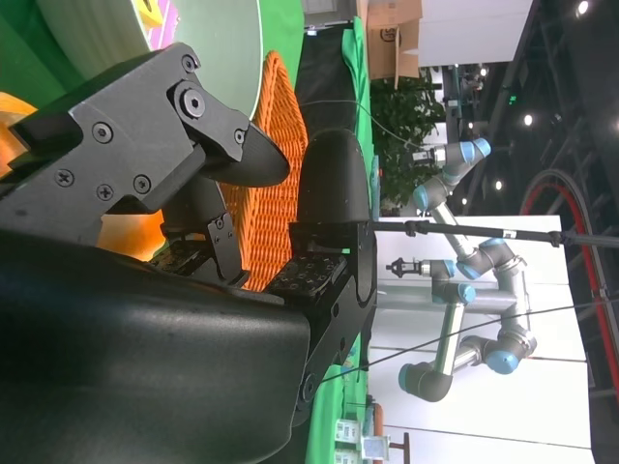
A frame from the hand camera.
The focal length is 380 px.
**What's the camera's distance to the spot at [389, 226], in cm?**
98 centimetres

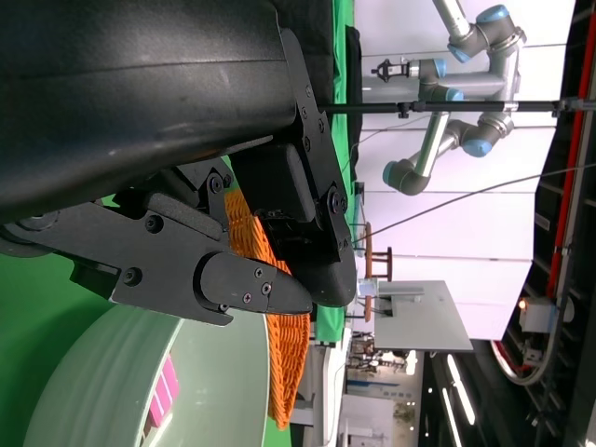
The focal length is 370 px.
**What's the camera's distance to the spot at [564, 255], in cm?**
417 centimetres

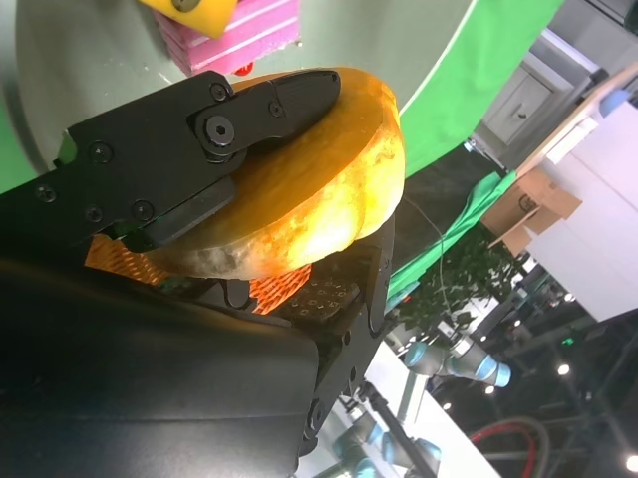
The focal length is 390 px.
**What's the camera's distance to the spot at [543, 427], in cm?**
507 centimetres

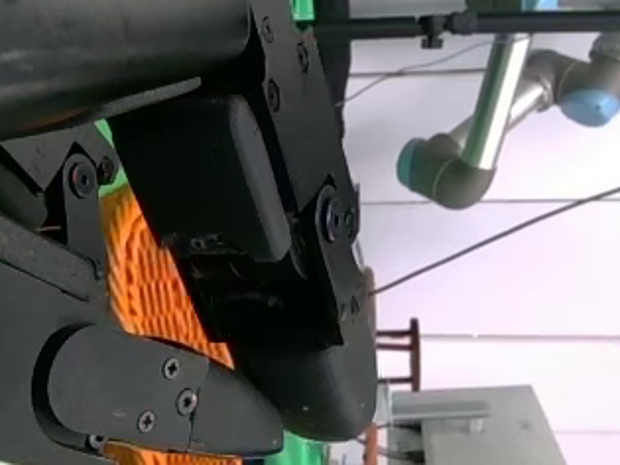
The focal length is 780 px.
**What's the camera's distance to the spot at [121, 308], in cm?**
33 centimetres

